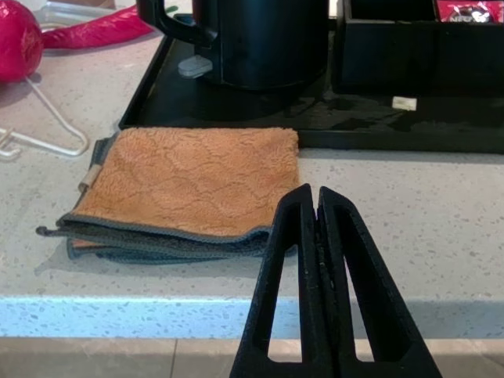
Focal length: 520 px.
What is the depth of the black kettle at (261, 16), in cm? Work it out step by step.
Actual size ≈ 16.6 cm
Edges: (141, 16), (327, 16)
Size in the image = 327 - 141 = 186 px
Depth = focal length × actual size / size in the image = 520 × 16.6 / 186 = 46.4 cm
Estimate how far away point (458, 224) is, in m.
0.348
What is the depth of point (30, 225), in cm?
33.9
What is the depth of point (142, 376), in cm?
124.1
